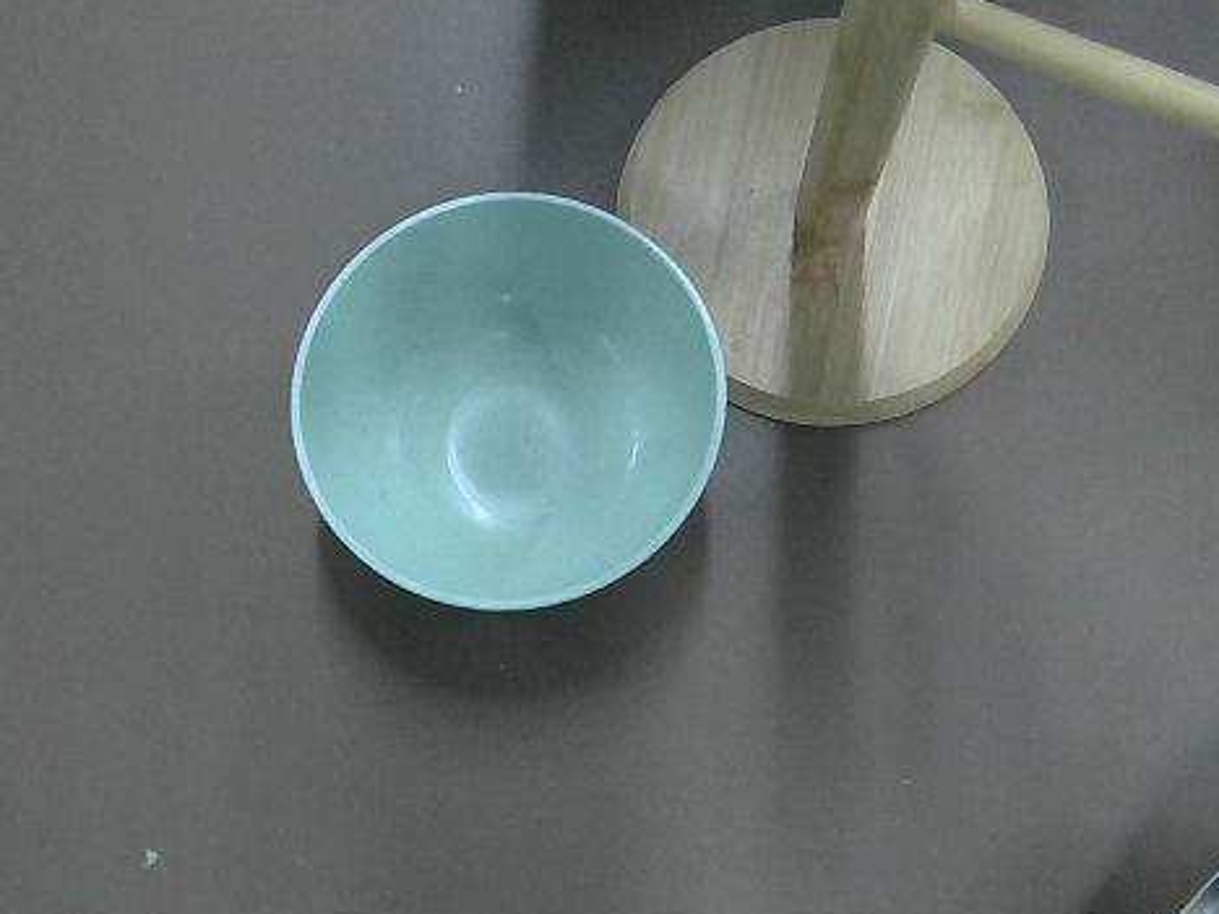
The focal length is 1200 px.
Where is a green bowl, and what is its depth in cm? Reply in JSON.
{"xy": [506, 386], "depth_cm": 41.8}
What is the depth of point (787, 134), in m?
0.428
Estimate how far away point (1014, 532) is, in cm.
40.7
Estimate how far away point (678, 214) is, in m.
0.426
